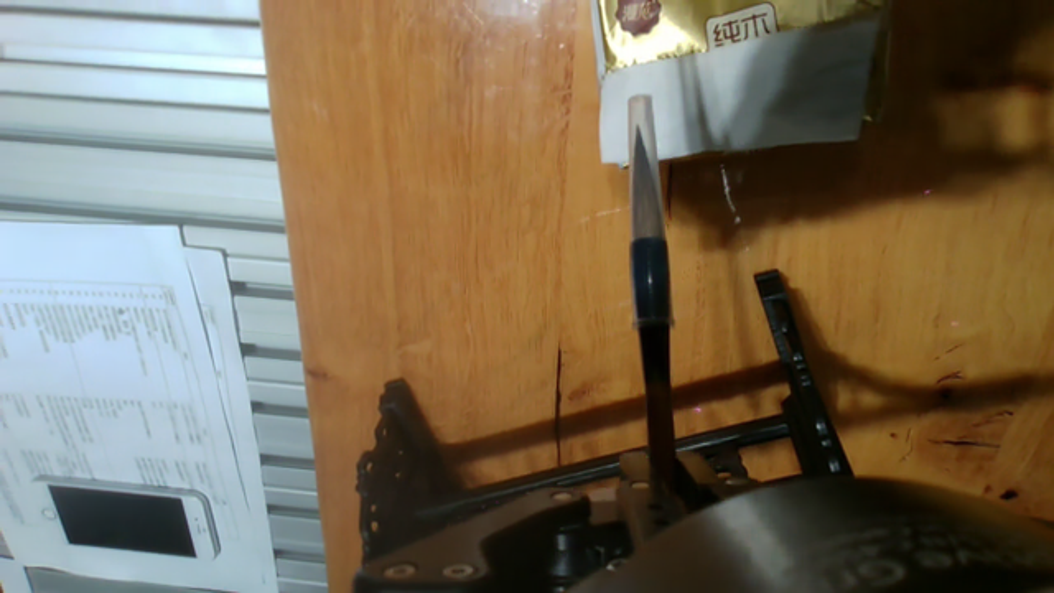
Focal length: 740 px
- the phone estimated length: 139 millimeters
